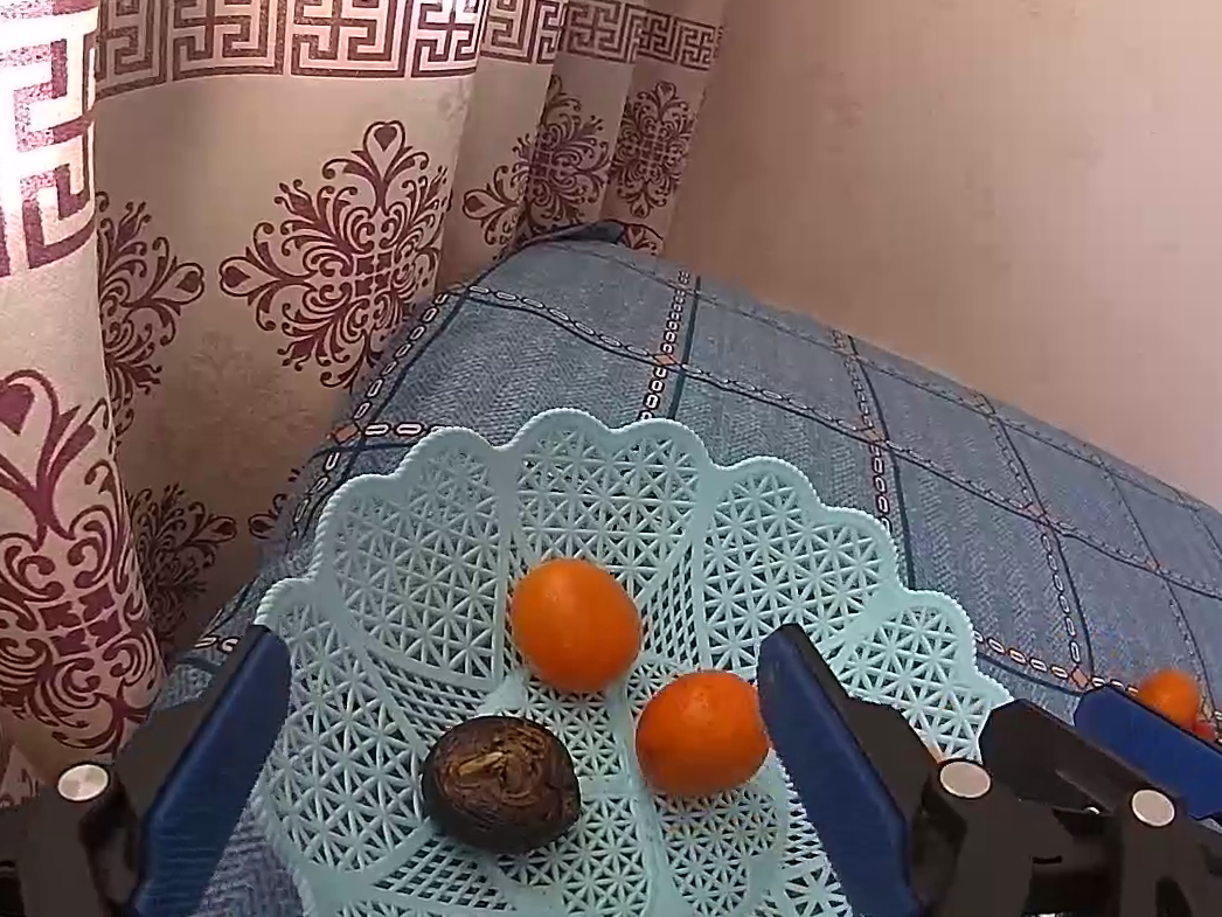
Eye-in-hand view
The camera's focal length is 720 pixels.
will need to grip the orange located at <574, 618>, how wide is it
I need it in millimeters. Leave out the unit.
36
